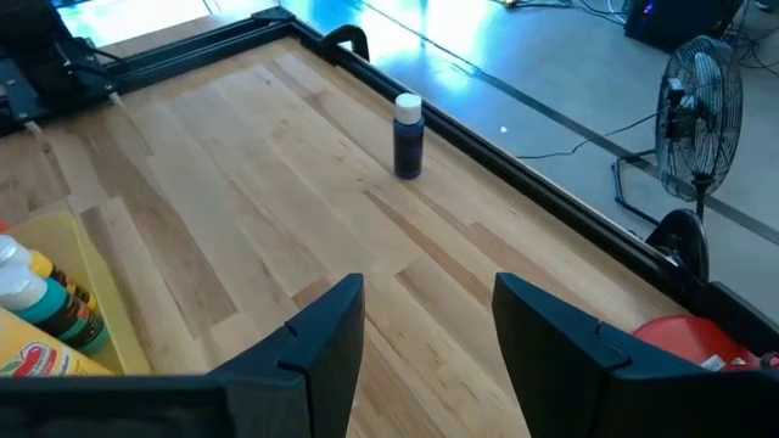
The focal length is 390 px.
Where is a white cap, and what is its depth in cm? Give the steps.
Pixel: (408, 108)
Opposite edges: (408, 94), (408, 124)
Apparent span = 124 − 94 = 30 px
Real span ≈ 3.1 cm
Depth = focal length × real span ÷ apparent span = 390 × 3.1 ÷ 30 = 40.3 cm
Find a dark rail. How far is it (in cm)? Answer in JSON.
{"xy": [497, 159], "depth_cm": 47.3}
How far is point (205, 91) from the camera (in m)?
0.602
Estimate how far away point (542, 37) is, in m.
2.494
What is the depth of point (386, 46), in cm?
244.6
